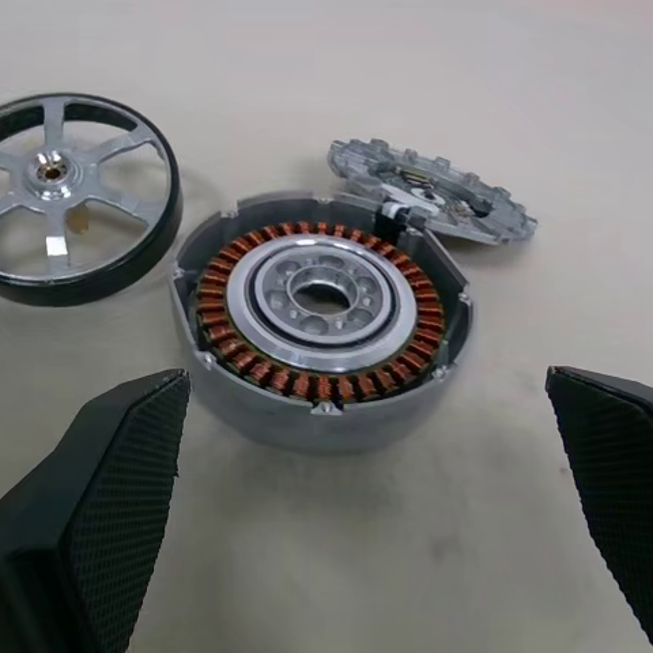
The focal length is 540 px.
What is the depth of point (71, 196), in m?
0.168
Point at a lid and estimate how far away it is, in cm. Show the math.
Pixel: (457, 204)
Opposite edges: (334, 144), (527, 237)
Size in the image = √((527 − 334)² + (237 − 144)²) = 214 px
Physical size ≈ 7.8 cm
Depth = focal length × physical size / size in the image = 540 × 7.8 / 214 = 19.7 cm
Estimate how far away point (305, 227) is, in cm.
18.0
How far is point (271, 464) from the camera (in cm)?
14.3
